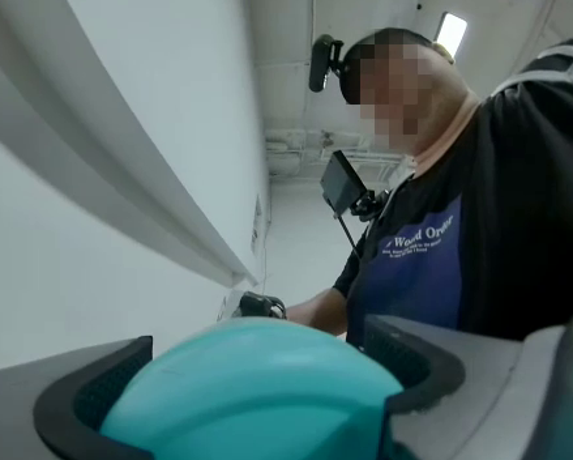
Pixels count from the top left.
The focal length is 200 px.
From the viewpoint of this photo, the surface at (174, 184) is 50.3 centimeters away.
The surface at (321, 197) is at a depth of 304.0 centimeters.
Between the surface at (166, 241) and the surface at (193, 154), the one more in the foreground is the surface at (193, 154).
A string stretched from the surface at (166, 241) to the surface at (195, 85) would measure 58.4 centimeters.
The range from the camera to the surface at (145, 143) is 34.8 centimeters.
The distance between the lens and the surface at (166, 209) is 66.6 centimeters.
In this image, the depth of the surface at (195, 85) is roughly 49.7 centimeters.
